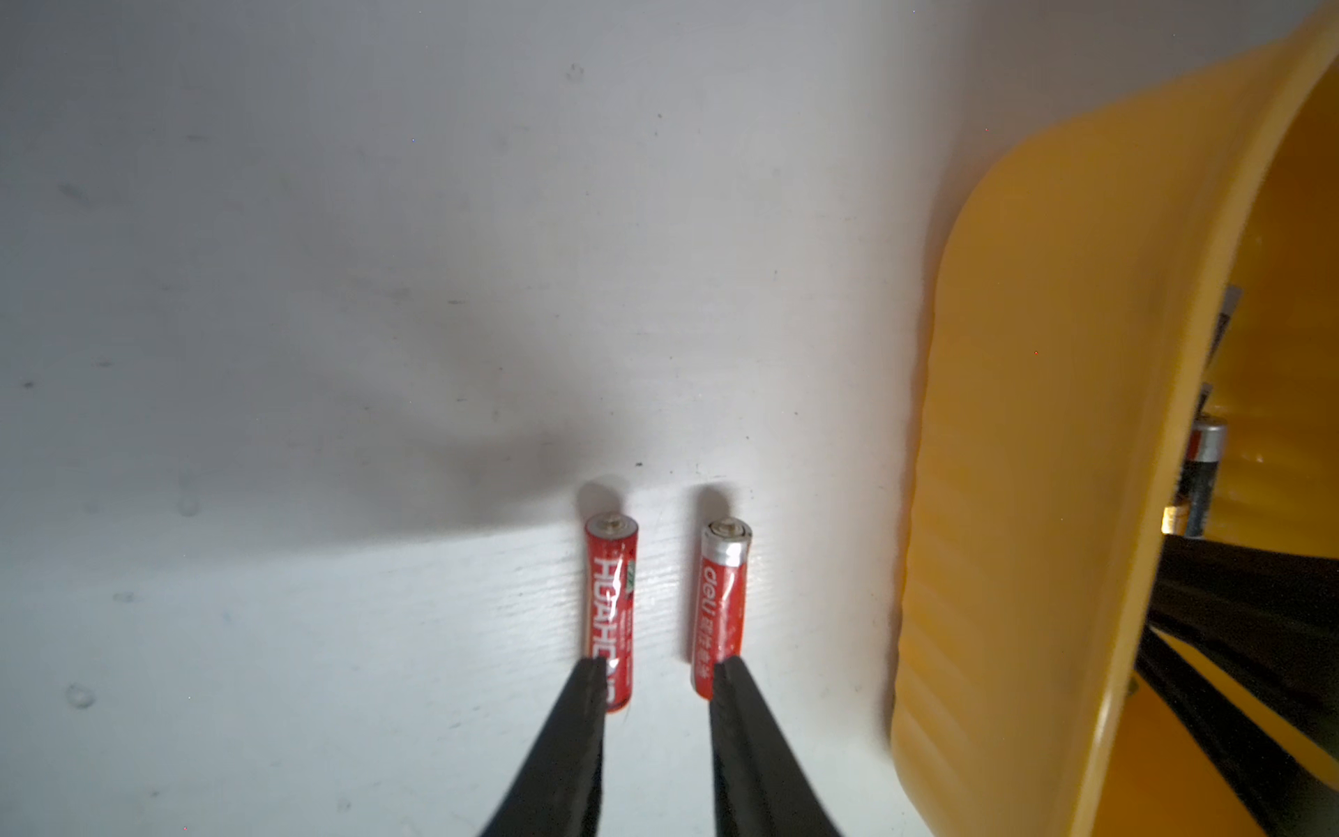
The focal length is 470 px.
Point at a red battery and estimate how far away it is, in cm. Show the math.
Position in the image: (611, 530)
Edge pixels: (611, 513), (611, 711)
Apparent size = 711 - 513 = 198 px
Actual size ≈ 4.8 cm
Distance = focal length · actual size / apparent size = 470 · 4.8 / 198 = 11.4 cm
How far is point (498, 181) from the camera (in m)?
0.097
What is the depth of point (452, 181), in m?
0.095
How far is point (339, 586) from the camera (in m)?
0.106
